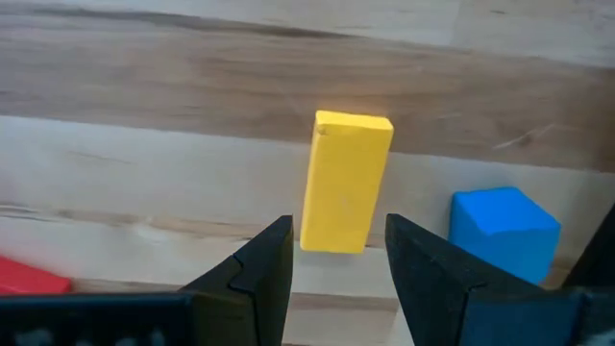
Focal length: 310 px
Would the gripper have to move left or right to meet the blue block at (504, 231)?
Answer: right
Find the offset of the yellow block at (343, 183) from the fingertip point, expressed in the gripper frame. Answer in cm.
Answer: 0.2 to the right; 0.9 up; 2.0 forward
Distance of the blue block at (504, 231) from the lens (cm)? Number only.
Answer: 11.9
